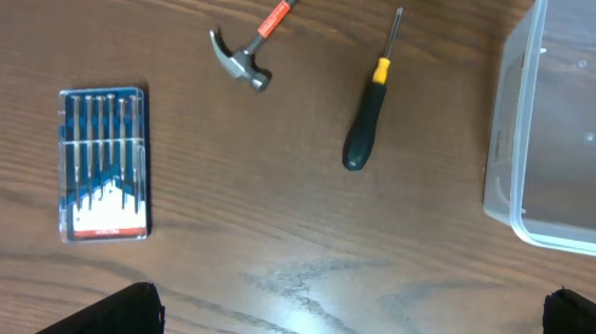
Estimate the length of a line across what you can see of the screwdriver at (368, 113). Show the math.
Actual size ≈ 14.8 cm
Edges: (350, 170), (403, 13)
Size in the image = √((403 - 350)² + (170 - 13)²) = 166 px
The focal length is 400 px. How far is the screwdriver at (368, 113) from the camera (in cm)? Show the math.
Distance from the camera = focal length · actual size / size in the image = 400 · 14.8 / 166 = 35.7 cm
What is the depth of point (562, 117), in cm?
34.3
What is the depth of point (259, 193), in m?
0.34
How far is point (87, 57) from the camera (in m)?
0.35
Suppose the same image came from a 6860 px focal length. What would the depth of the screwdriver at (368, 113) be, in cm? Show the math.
Distance from the camera = focal length · actual size / size in the image = 6860 · 14.8 / 166 = 611.6 cm
